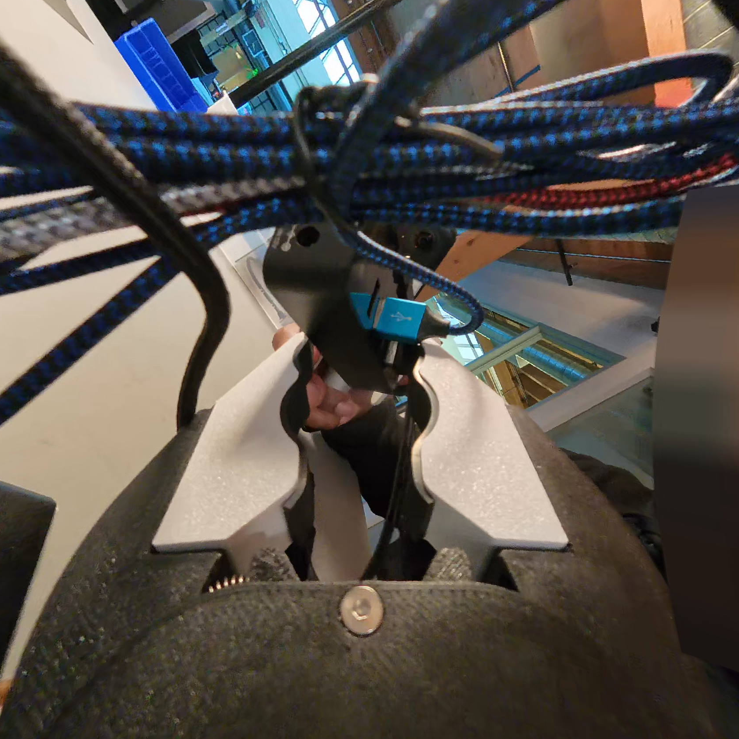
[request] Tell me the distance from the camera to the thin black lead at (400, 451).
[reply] 16.6 in.
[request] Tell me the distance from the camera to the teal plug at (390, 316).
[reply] 4.9 in.
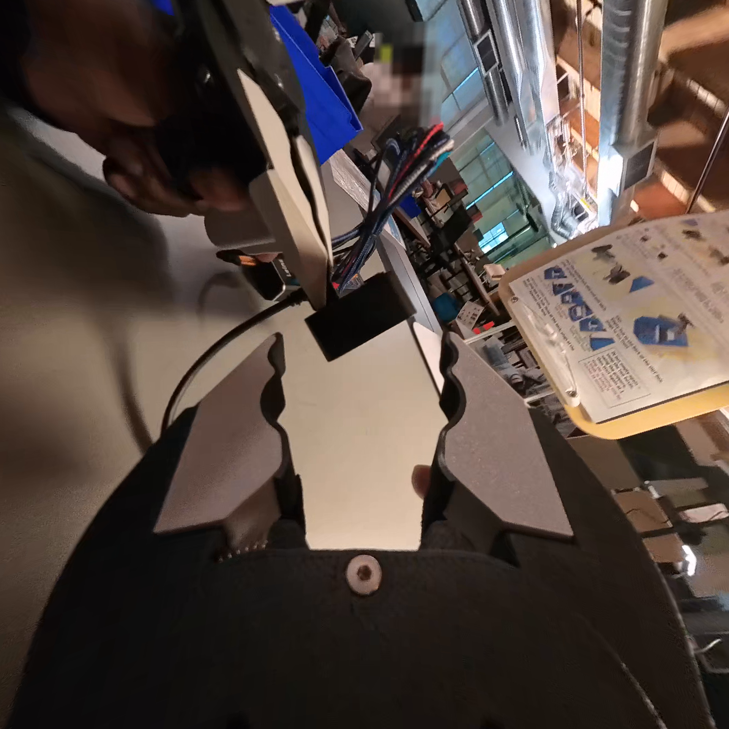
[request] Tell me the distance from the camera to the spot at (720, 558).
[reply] 162.3 in.
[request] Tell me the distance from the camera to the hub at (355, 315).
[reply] 5.8 in.
